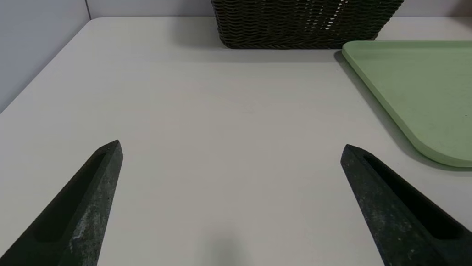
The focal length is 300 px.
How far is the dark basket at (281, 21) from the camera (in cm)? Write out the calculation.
Physical size ≈ 23.8 cm
Opposite edges: (217, 21), (387, 21)
Size in pixels = 387 − 217 = 170 px
Distance = focal length × physical size ÷ size in pixels = 300 × 23.8 ÷ 170 = 42.0 cm
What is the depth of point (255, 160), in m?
0.267
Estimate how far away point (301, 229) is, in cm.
21.2
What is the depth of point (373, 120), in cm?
31.0
